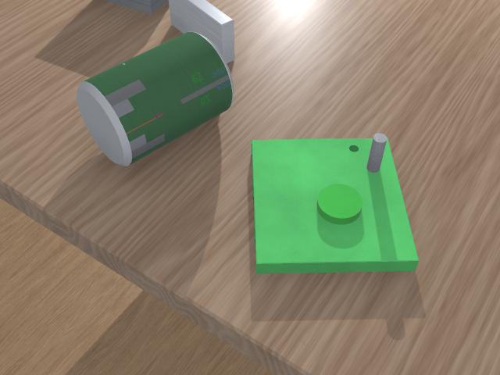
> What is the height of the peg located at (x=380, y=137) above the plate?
approximately 1.3 in
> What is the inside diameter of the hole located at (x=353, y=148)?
approximately 0.3 in
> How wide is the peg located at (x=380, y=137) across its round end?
approximately 0.4 in
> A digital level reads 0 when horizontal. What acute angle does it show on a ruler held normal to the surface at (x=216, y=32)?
approximately 0 deg
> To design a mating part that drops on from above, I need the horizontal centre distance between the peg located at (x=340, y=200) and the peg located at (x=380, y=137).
approximately 2.0 in
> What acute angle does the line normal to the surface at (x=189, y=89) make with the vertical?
approximately 55 deg
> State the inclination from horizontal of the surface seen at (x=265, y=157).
approximately 0 deg
